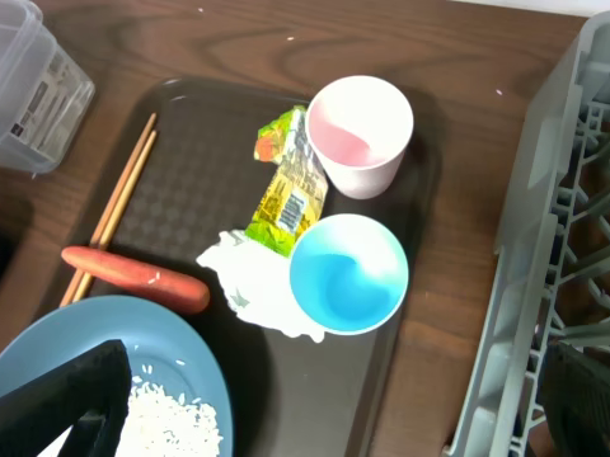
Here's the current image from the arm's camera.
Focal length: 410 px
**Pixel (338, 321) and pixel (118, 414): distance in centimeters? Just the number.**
20.7

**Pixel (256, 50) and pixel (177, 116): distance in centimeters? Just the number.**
10.7

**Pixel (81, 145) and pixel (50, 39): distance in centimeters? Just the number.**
9.8

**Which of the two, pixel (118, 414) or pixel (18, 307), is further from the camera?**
pixel (18, 307)

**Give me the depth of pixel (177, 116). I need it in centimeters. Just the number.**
42.1

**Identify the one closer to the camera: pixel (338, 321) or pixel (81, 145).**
pixel (338, 321)

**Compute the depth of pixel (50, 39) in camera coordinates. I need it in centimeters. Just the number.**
38.4

